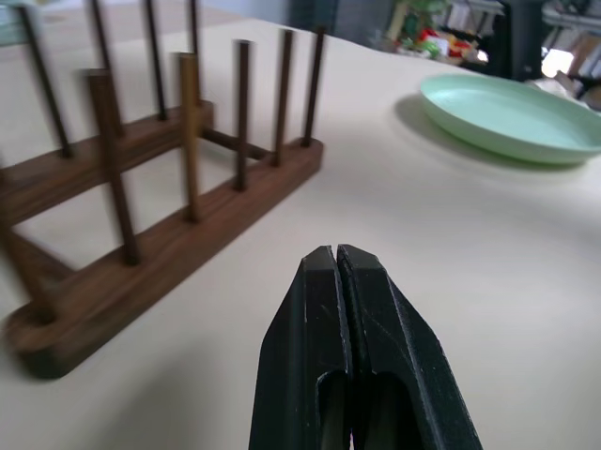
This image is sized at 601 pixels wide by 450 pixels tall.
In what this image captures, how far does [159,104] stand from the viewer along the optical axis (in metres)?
0.265

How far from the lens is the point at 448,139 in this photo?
1.157 feet

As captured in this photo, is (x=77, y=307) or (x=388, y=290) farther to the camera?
(x=77, y=307)

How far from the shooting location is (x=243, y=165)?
0.664 feet

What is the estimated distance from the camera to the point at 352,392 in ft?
0.204

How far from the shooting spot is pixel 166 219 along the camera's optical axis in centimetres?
18.0

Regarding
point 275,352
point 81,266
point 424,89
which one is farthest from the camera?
point 424,89

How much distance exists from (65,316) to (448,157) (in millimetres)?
300

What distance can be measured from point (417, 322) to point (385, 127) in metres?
0.310

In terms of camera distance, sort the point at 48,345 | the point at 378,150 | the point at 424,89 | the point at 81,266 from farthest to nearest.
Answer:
the point at 424,89
the point at 378,150
the point at 81,266
the point at 48,345

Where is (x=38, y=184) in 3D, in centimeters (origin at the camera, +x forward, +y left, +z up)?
(19.6, 14.1, 2.3)

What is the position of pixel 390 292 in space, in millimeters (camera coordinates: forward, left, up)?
(74, -18, -13)

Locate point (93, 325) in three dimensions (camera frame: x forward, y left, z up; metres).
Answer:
(0.140, 0.079, -0.038)

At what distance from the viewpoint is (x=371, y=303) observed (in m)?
0.070

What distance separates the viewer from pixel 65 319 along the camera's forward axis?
133 mm

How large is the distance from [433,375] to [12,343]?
0.446 ft

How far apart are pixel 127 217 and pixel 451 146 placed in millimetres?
293

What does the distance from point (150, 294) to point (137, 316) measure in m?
0.010

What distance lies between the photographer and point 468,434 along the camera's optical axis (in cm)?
5.4

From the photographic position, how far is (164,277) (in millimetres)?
164

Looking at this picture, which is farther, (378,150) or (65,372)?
(378,150)

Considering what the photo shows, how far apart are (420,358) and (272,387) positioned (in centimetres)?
2.5

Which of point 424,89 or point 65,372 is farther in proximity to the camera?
point 424,89
